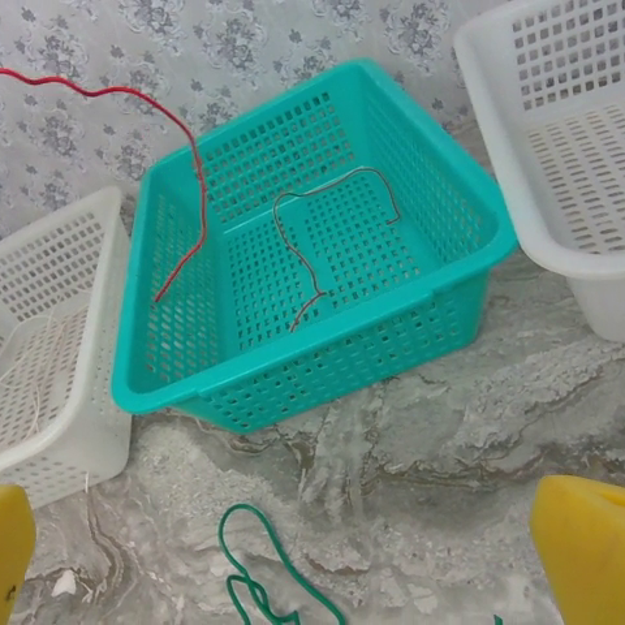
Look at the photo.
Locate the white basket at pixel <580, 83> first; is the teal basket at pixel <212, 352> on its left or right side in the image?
Left
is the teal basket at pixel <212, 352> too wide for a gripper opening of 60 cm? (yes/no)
No
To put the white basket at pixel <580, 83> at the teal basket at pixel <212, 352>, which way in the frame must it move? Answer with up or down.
Down
